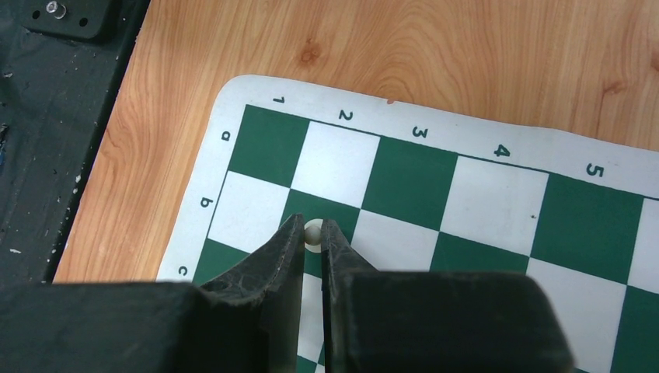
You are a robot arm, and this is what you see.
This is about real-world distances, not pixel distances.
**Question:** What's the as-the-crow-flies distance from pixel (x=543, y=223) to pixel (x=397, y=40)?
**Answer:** Close to 11.0cm.

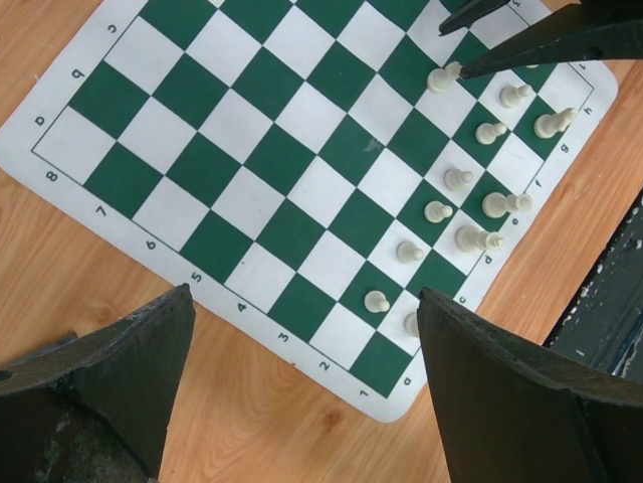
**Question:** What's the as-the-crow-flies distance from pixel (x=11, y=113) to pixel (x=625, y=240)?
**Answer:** Close to 46.8cm.

